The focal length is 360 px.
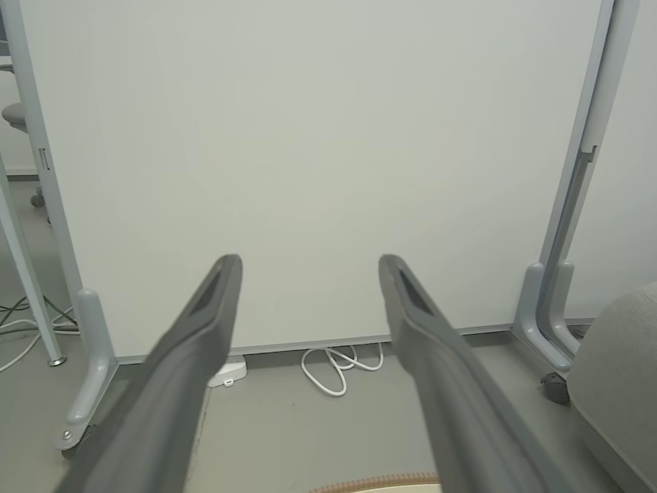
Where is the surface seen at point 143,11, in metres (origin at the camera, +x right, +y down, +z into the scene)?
(-0.281, -0.359, 0.525)

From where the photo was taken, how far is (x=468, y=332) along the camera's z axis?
2.902ft

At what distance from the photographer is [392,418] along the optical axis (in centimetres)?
72.7

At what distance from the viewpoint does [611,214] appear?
0.808 meters

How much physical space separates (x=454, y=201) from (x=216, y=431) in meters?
0.651

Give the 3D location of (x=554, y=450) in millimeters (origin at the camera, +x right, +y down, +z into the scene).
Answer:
(410, 370, 650)

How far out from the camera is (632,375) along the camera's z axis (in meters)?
0.506

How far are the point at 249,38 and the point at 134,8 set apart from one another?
6.93 inches

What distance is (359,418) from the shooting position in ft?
2.380

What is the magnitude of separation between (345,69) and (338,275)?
15.45 inches

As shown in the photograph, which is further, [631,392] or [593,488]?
[593,488]

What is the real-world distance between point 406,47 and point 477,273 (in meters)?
0.493

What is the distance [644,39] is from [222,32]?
0.777 meters

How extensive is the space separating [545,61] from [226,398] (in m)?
0.911

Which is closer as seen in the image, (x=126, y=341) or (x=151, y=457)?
(x=151, y=457)

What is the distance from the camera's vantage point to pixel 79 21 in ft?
1.693

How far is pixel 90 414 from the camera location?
0.641 metres

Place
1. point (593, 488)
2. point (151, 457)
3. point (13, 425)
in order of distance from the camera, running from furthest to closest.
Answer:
1. point (13, 425)
2. point (593, 488)
3. point (151, 457)

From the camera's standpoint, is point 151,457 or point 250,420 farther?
point 250,420

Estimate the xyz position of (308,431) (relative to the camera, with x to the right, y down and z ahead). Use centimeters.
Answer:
(-3.8, 35.7, 69.7)

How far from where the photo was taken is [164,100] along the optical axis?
0.578 meters

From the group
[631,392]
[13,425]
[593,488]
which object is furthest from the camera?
[13,425]

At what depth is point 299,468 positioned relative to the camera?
24.63 inches
